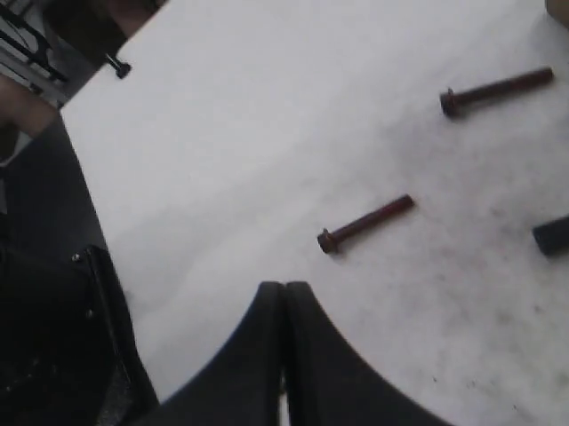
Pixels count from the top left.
is the camera less than 310 mm away from the scuffed white bench @ (266, 107)
Answer yes or no. -> No
Is the spot at (450, 185) less than 620 mm from the camera? Answer yes or no. -> Yes
In the actual world, the loose bolt @ (365, 223) is how far from the spot at (354, 406)? -> Approximately 259 mm
Please identify which of the spot at (487, 358) and the loose bolt @ (365, 223) is nearest the camera. -> The spot at (487, 358)
Would the spot at (458, 333) be more than 600 mm from the camera in this shot? Answer yes or no. -> No
